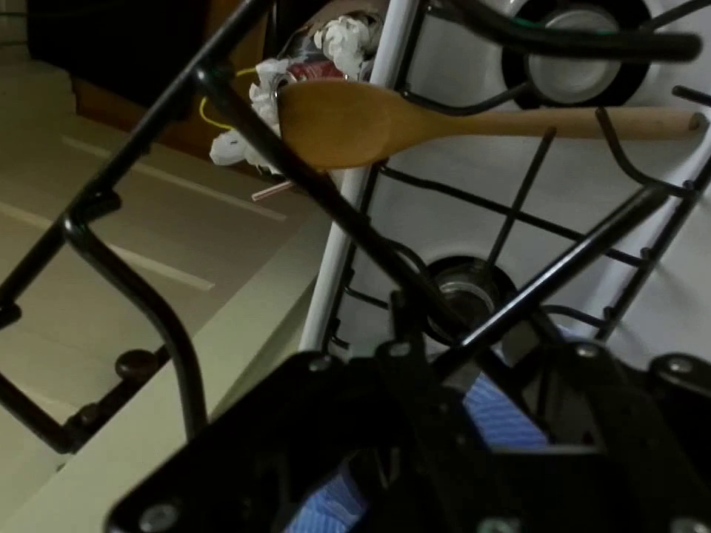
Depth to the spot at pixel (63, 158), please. approx. 134.0 centimetres
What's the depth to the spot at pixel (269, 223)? approx. 132.4 centimetres
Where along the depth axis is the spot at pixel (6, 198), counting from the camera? approx. 113.8 centimetres
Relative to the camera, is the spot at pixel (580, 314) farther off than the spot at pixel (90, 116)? no
